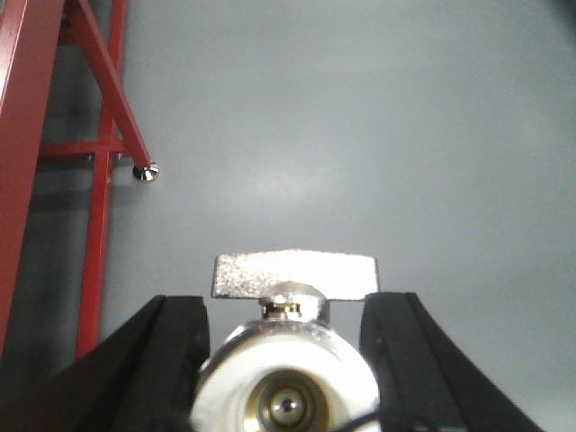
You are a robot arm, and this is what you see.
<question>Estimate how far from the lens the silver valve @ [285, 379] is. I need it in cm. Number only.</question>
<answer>10.9</answer>
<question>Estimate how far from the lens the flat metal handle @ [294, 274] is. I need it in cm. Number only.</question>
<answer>20.7</answer>
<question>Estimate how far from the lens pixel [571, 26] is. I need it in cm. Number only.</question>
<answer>163.8</answer>
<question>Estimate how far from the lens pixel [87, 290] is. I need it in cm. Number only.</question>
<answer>110.8</answer>
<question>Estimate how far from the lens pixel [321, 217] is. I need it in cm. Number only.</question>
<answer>128.6</answer>
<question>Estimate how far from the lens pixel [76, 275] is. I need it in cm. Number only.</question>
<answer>120.0</answer>
